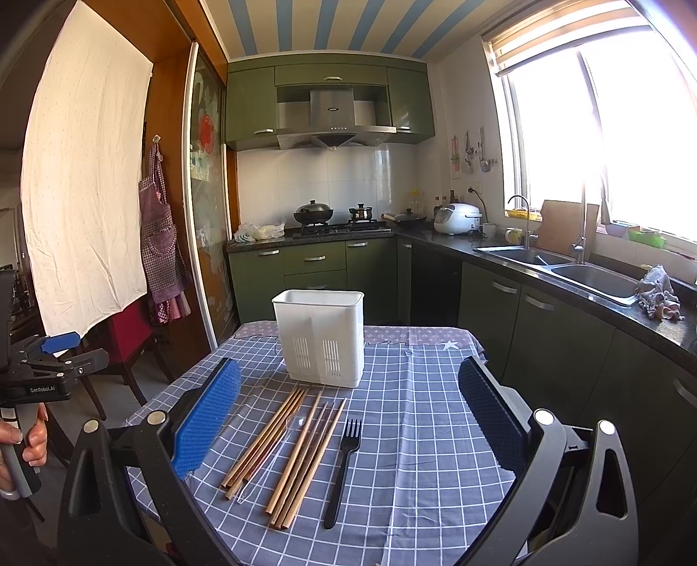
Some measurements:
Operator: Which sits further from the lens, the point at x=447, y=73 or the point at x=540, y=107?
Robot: the point at x=447, y=73
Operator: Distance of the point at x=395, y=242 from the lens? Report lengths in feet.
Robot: 6.5 feet
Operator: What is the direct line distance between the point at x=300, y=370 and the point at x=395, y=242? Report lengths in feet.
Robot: 5.5 feet
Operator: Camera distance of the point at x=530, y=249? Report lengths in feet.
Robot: 3.7 feet
